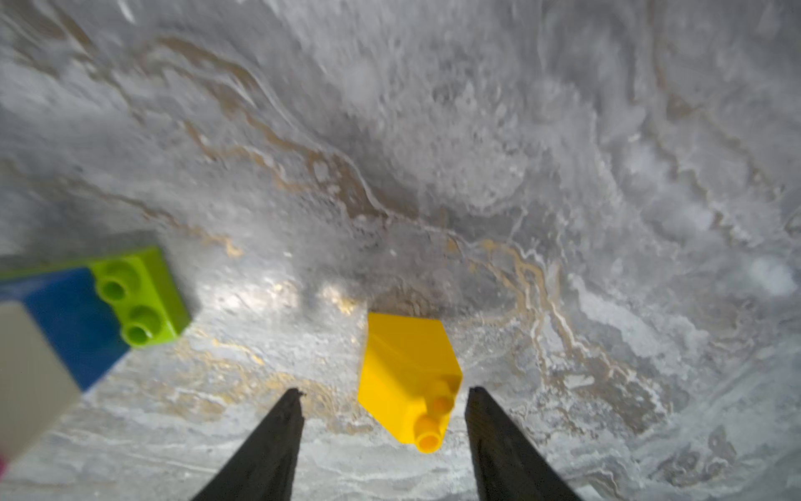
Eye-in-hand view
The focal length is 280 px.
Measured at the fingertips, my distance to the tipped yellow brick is 0.5 in.
